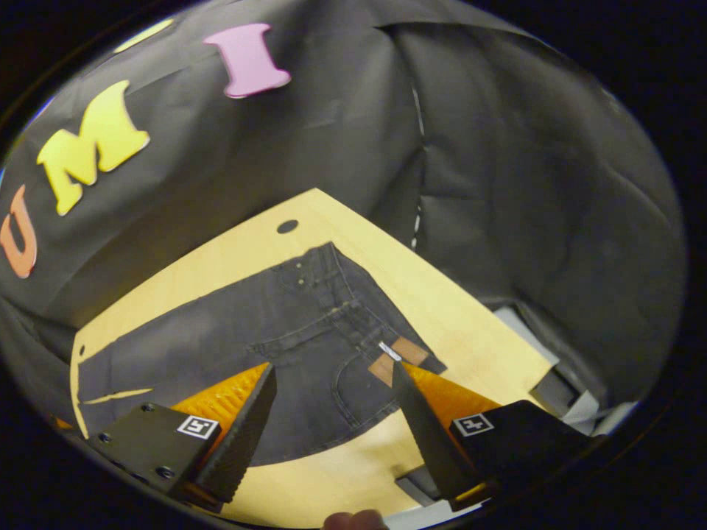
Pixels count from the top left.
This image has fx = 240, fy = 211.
The spot at (519, 232) and the waist @ (401, 352) sit about 31 inches from each other.
In camera coordinates, the spot at (519, 232) has a depth of 28 inches.
The spot at (480, 267) sits 37 inches from the camera.
The range from the camera to the spot at (294, 263) is 16 inches.
The actual distance between the spot at (294, 263) and the spot at (261, 241) is close to 6 inches.
The distance of the spot at (480, 267) from the spot at (278, 330) is about 36 inches.
The distance from the camera to the waist @ (401, 352) is 10 inches.
